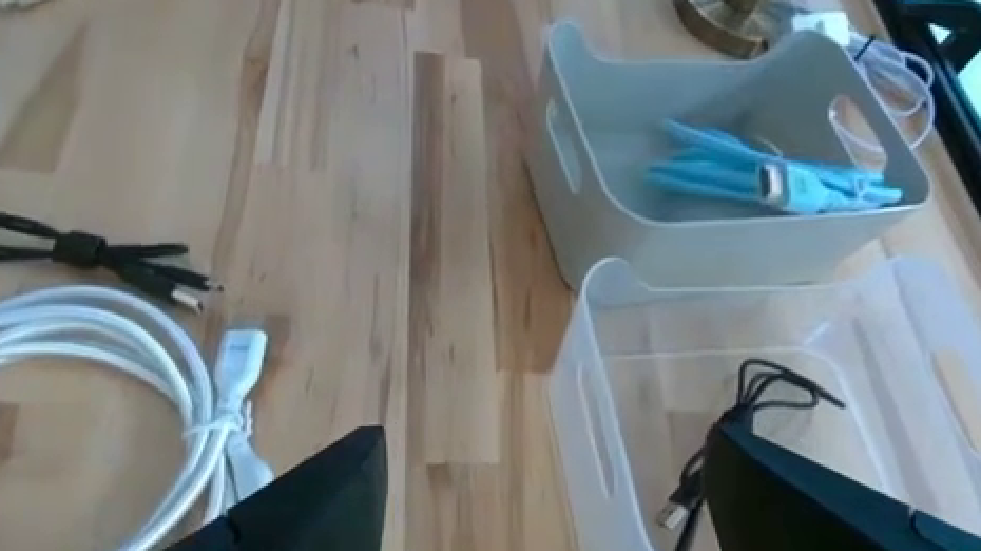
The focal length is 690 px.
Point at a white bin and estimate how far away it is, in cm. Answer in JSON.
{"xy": [697, 241], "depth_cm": 32.3}
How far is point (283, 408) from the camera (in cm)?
31.4
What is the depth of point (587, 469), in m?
0.30
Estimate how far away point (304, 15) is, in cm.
44.4
